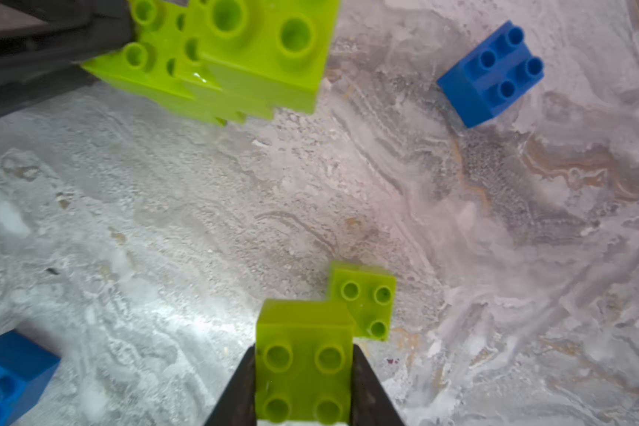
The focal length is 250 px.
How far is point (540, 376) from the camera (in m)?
0.15
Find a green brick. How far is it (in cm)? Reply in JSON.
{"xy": [263, 41], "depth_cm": 6.2}
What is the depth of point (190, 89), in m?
0.10
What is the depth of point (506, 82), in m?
0.12
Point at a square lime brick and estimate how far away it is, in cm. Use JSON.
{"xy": [303, 345], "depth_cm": 8.1}
